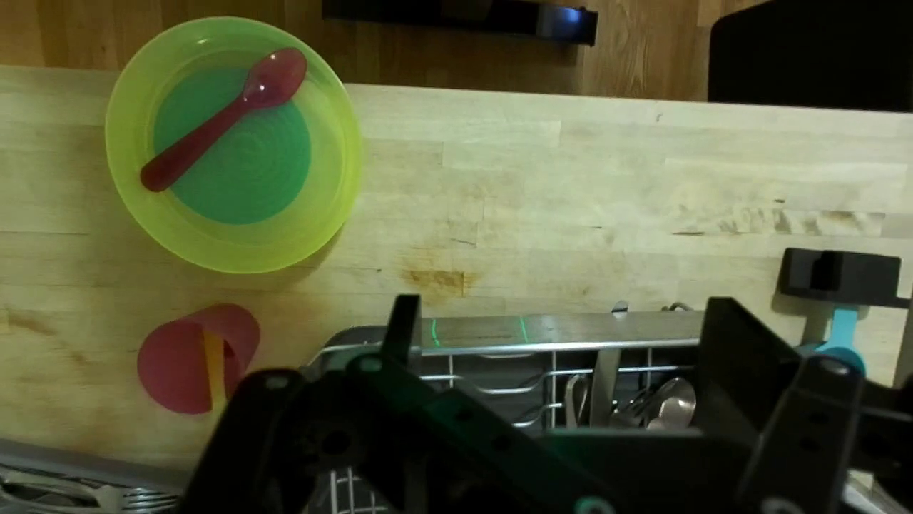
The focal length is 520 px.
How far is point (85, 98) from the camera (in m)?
0.44
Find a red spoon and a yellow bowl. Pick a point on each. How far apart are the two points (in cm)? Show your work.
Red spoon: pixel (274, 81), depth ≈ 38.8 cm
Yellow bowl: pixel (242, 245), depth ≈ 41.3 cm
Gap in the image plane ≈ 12.6 cm
Depth gap = 41.3 − 38.8 = 2.5 cm
Total distance = √(gap in the image plane² + depth gap²) = √(12.6² + 2.5²) = 12.8 cm
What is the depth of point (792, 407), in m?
0.09
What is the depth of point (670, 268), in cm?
49.0
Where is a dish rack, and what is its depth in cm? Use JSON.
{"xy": [511, 375], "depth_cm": 46.0}
